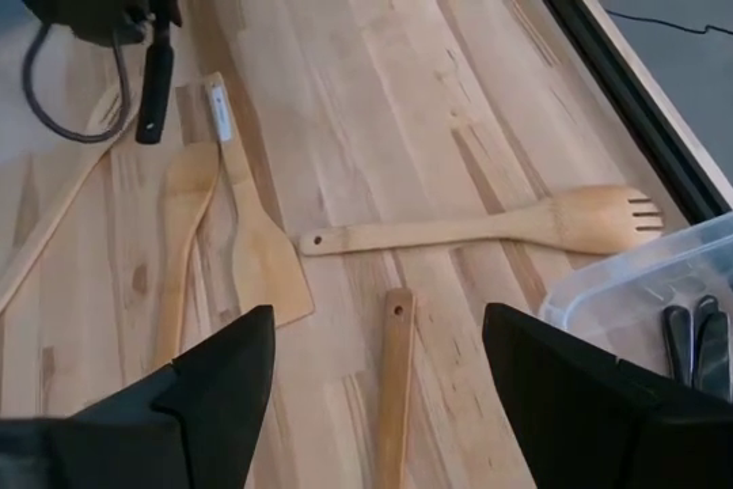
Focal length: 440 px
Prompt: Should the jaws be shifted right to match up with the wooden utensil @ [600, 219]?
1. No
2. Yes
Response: 2

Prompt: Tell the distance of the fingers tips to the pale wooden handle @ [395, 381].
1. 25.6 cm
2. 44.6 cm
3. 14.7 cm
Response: 1

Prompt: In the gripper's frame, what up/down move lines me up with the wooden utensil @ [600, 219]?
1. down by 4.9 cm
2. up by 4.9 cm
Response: 1

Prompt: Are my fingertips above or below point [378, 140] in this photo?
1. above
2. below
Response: 2

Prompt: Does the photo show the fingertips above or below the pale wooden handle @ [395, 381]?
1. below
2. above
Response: 2

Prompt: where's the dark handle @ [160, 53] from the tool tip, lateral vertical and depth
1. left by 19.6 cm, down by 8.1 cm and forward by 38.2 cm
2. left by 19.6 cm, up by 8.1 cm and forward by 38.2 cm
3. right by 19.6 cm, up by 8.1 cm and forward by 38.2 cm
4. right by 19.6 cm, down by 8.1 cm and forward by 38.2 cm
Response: 2

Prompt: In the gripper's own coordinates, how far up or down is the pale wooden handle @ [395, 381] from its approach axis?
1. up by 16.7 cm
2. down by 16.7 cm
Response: 2

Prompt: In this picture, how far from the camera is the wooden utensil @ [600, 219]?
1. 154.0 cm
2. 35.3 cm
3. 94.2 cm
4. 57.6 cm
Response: 2

